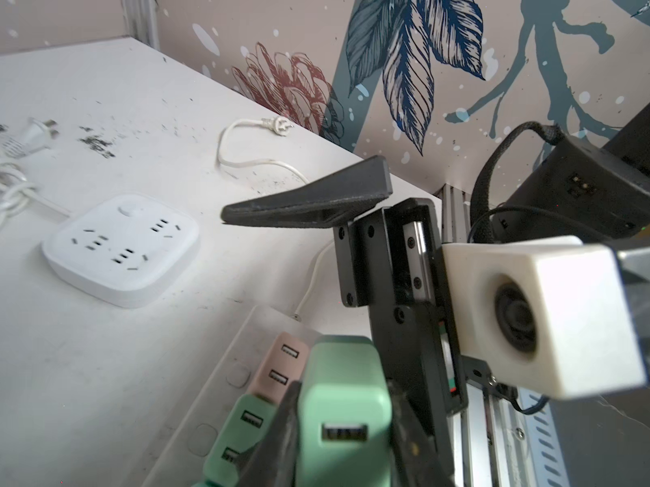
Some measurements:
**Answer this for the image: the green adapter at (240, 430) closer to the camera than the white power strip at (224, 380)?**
Yes

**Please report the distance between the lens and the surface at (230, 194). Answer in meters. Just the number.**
0.381

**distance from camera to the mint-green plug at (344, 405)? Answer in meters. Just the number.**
0.073

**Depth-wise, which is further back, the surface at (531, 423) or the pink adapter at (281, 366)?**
surface at (531, 423)

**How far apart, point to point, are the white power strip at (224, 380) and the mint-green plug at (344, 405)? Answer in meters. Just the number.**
0.172

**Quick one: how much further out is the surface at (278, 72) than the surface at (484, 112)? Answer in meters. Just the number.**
0.086

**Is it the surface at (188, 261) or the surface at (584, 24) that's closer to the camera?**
surface at (188, 261)

